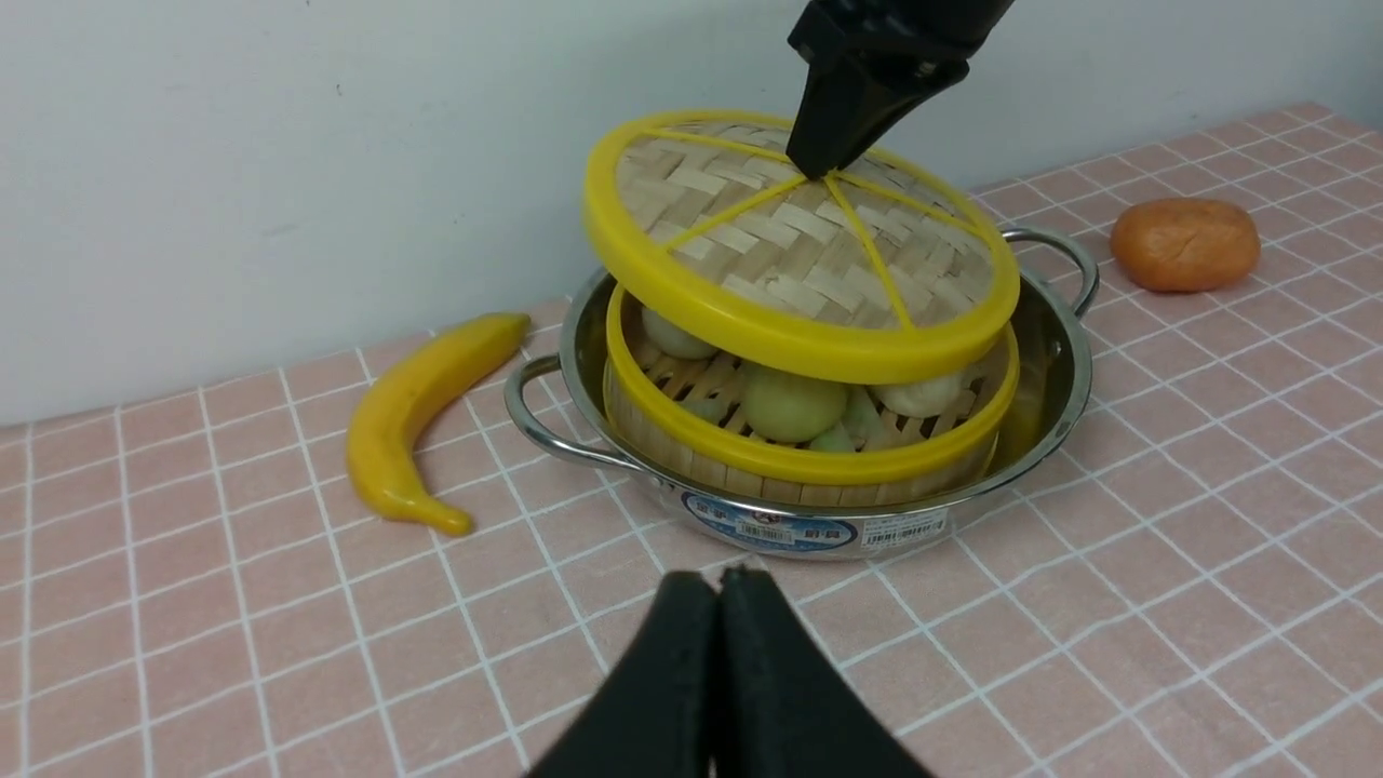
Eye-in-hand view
Question: If the potato at pixel x=1183, y=239 were dragged vertically to the bottom of the photo, would the bottom-left quarter contain it?
Answer: no

Question: Is it accurate to tell a viewer of this photo that the label at pixel x=900, y=531 sits on the right side of the potato at pixel x=1183, y=239?
Answer: no

Question: From the camera's view, is the claim 'the banana at pixel x=462, y=354 is not right of the label at pixel x=900, y=531' mistaken?
Answer: no

Question: If the image were displayed upside down on a monitor, which of the banana at pixel x=462, y=354 or the label at pixel x=900, y=531 would a viewer see further down the screen?
Answer: the banana

Question: If the picture were mirrored top-to-bottom, would the label at pixel x=900, y=531 then sit nearer the bottom edge than the banana at pixel x=462, y=354?
Answer: no

